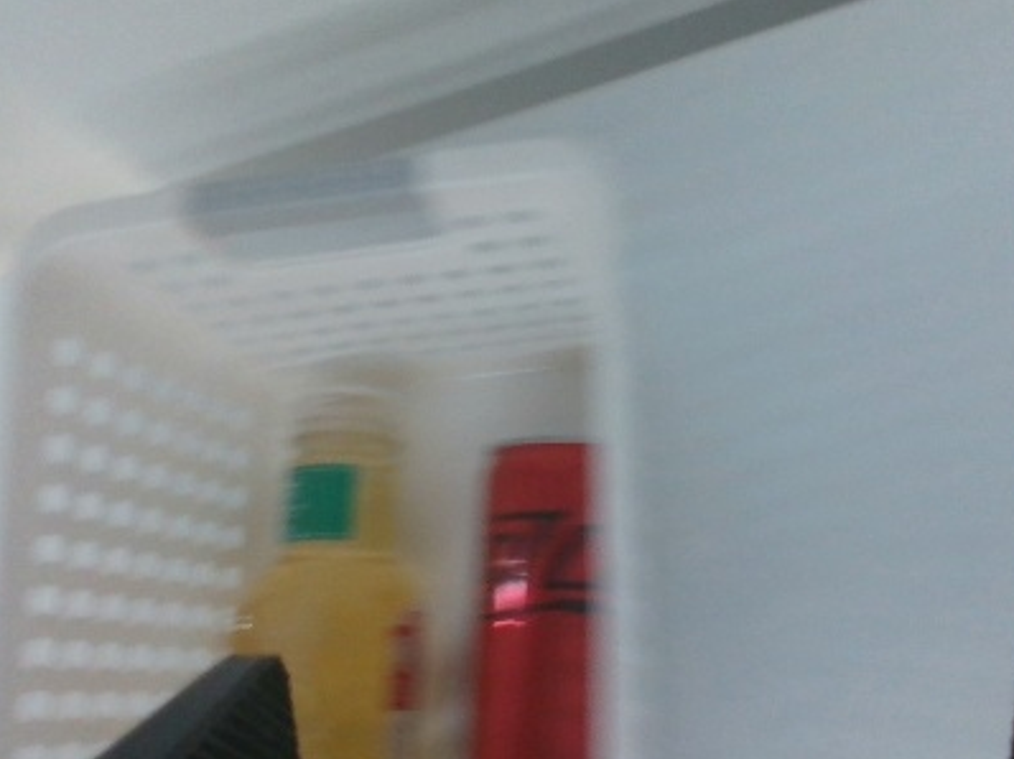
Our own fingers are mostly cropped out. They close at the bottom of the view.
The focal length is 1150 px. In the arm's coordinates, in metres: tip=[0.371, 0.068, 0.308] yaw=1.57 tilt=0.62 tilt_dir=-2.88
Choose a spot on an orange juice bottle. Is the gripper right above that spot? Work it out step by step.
Orange juice bottle: at (337, 673)
Where the gripper would land: (792, 702)
Offset right in the image ≈ -0.138 m
Offset up in the image ≈ 0.016 m
Image right, in the arm's axes = (cos(yaw), sin(yaw)) = (cos(1.57), sin(1.57)) = (0.001, 1.000)
Image up, in the arm's axes = (-sin(yaw), cos(yaw)) = (-1.000, 0.001)
Move = offset right · image right + offset up · image up = -0.138 · (0.001, 1.000) + 0.016 · (-1.000, 0.001) = (-0.016, -0.138) m
New position = tip + move = (0.371, 0.068) + (-0.016, -0.138) = (0.355, -0.070) m
Length of the move = √((-0.016)² + (-0.138)²) = 0.139 m
Lined up (within 0.02 m)? 0.139 ≥ 0.02, so no
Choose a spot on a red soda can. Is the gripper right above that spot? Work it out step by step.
Red soda can: at (533, 658)
Where the gripper would land: (792, 702)
Offset right in the image ≈ -0.077 m
Offset up in the image ≈ 0.018 m
Image right, in the arm's axes = (cos(yaw), sin(yaw)) = (cos(1.57), sin(1.57)) = (0.001, 1.000)
Image up, in the arm's axes = (-sin(yaw), cos(yaw)) = (-1.000, 0.001)
Move = offset right · image right + offset up · image up = -0.077 · (0.001, 1.000) + 0.018 · (-1.000, 0.001) = (-0.018, -0.077) m
New position = tip + move = (0.371, 0.068) + (-0.018, -0.077) = (0.353, -0.009) m
Length of the move = √((-0.018)² + (-0.077)²) = 0.079 m
Lined up (within 0.02 m)? 0.079 ≥ 0.02, so no
